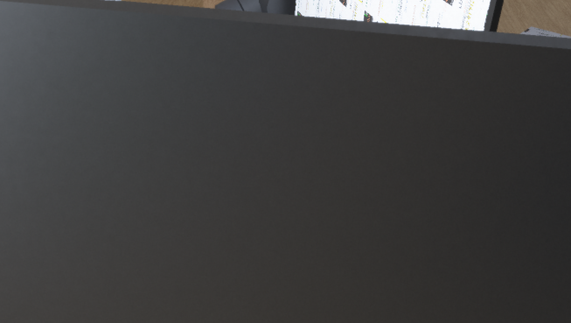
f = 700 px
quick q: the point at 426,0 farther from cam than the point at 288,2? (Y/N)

N

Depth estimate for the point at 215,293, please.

542mm

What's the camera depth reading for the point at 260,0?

1257mm

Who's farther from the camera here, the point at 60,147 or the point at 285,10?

the point at 285,10

